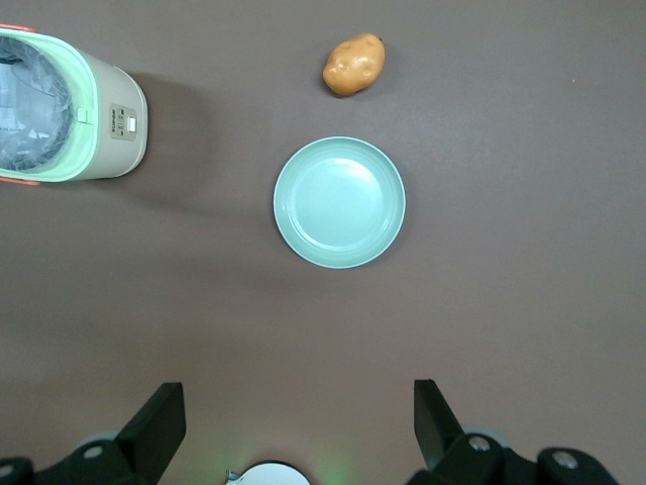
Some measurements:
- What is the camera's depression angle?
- 79 deg
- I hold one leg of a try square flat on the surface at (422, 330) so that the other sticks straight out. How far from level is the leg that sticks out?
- 90 deg
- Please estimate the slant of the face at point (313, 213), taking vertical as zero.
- 89 deg
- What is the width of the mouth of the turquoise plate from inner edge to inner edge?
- 18.3cm
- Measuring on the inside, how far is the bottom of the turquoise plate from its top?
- 1.5cm
